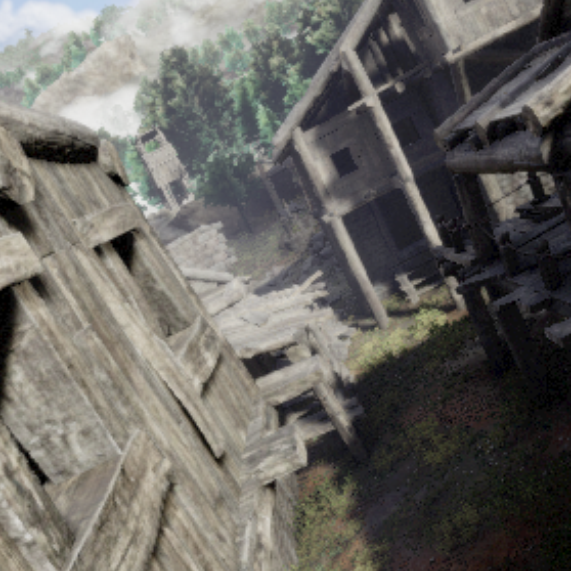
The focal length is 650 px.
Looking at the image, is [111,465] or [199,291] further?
[199,291]

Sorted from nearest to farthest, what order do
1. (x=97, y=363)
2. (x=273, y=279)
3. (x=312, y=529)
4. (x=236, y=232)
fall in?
(x=97, y=363) → (x=312, y=529) → (x=273, y=279) → (x=236, y=232)

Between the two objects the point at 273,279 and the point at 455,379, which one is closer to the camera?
the point at 455,379

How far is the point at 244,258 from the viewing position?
4467cm

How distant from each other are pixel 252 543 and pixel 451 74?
57.0 feet

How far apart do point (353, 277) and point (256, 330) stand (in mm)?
9606

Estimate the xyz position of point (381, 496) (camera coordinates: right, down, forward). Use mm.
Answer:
(2136, 4628, 14688)

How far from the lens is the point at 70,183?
4.63 meters

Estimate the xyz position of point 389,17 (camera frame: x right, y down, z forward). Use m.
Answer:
(3.60, -9.26, 22.12)

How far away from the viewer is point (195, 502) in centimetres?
351

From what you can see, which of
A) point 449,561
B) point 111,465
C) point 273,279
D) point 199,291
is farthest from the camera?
point 273,279

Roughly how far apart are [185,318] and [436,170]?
845 inches

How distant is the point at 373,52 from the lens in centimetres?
2664

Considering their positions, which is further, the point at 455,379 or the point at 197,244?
the point at 197,244

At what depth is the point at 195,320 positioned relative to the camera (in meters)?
5.59

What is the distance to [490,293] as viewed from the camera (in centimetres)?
1271

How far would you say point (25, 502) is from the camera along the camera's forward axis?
7.17ft

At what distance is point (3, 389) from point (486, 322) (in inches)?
533

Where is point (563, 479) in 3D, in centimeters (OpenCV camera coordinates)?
(453, 313, 1074)

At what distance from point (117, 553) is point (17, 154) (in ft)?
7.48

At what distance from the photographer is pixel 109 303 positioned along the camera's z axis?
401 centimetres

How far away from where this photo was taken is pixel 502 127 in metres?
9.37

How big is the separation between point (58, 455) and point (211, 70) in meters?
74.0
